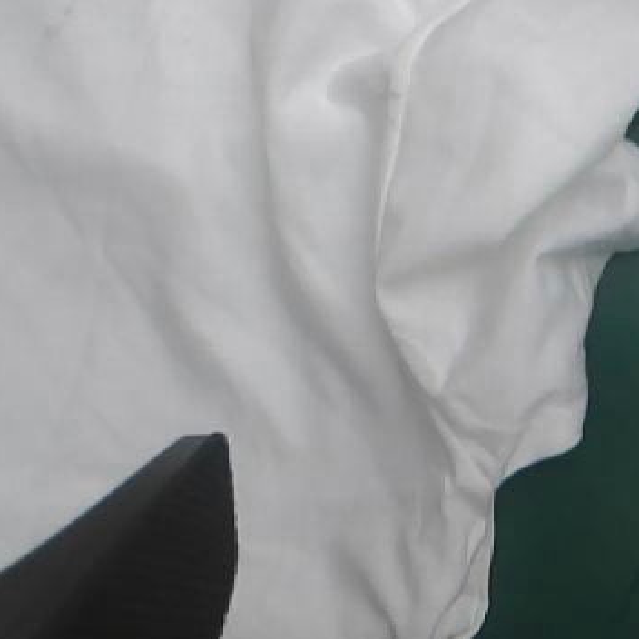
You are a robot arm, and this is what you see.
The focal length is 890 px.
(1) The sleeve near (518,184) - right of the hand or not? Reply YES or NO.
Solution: YES
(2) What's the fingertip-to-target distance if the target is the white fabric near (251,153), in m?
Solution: The fingertips are 0.198 metres from the white fabric near (251,153).
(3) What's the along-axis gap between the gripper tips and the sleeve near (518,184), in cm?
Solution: 18.2 centimetres along the approach axis.
